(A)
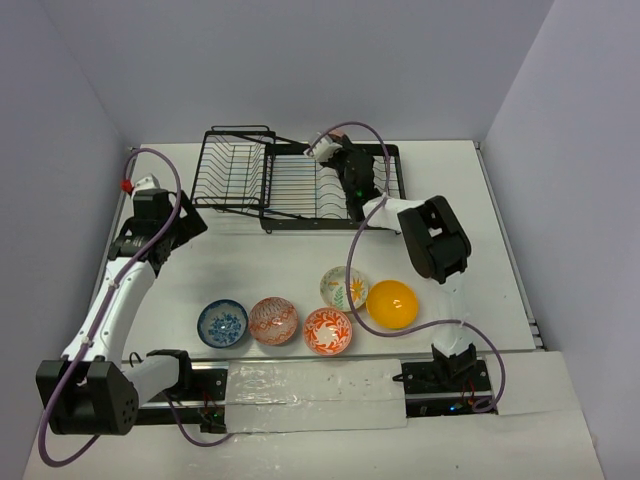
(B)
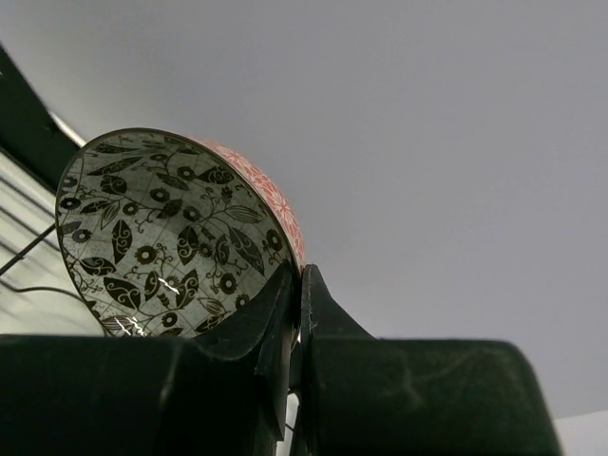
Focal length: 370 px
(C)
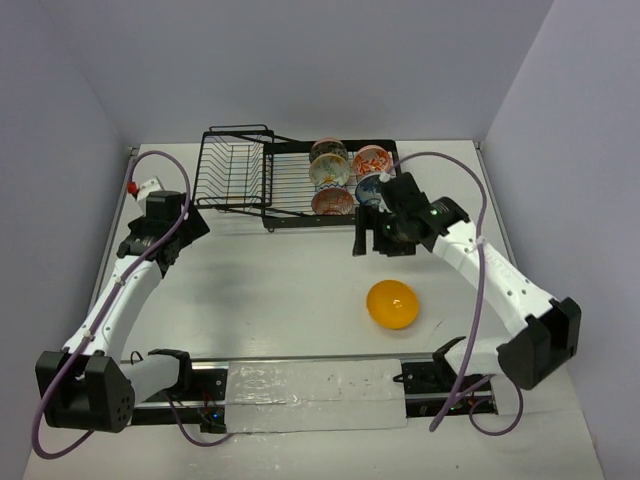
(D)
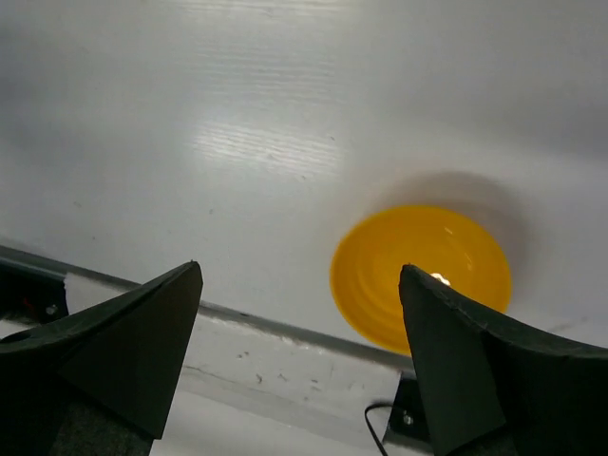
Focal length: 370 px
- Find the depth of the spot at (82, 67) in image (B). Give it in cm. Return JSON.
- {"result_cm": 27.3}
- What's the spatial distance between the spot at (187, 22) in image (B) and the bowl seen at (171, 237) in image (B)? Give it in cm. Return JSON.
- {"result_cm": 15.8}
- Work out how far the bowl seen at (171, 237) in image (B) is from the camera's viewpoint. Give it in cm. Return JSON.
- {"result_cm": 17.9}
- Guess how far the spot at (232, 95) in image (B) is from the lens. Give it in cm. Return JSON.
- {"result_cm": 27.3}
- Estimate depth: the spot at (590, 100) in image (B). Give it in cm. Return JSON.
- {"result_cm": 24.5}
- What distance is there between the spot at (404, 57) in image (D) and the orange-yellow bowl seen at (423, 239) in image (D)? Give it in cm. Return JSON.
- {"result_cm": 13.5}
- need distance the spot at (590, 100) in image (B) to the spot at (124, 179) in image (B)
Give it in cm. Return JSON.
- {"result_cm": 28.6}
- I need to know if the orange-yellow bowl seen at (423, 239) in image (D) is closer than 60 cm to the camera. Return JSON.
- {"result": true}
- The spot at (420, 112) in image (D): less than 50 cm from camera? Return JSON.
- {"result": true}
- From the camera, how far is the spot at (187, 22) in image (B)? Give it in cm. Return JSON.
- {"result_cm": 24.7}
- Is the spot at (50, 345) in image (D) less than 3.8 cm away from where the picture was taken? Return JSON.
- {"result": false}
